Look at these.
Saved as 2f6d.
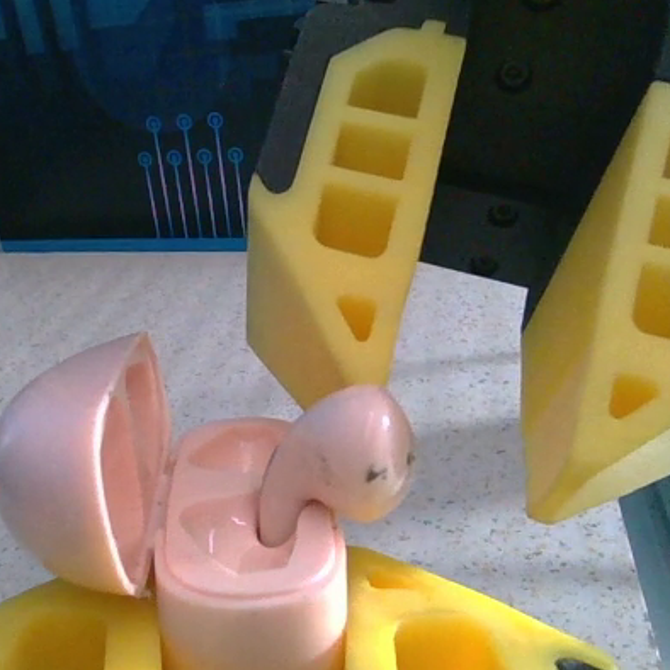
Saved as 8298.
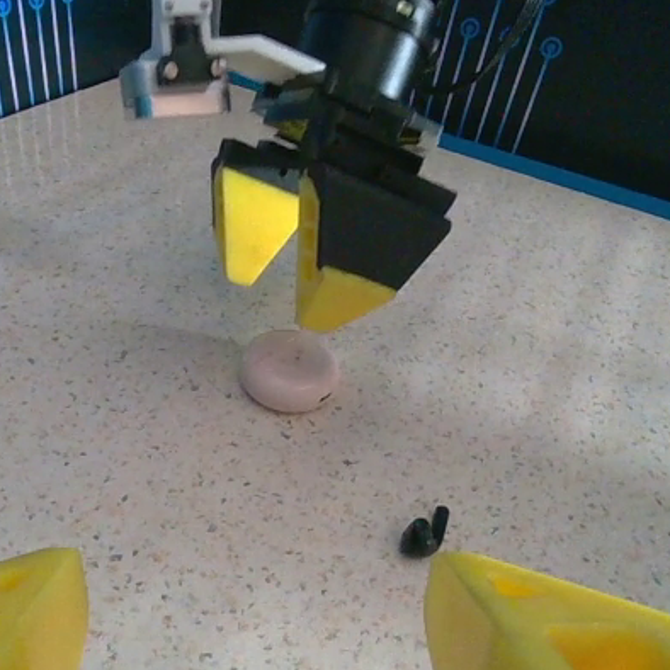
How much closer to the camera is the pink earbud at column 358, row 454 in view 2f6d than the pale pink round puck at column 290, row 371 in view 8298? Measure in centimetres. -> 25.0 cm
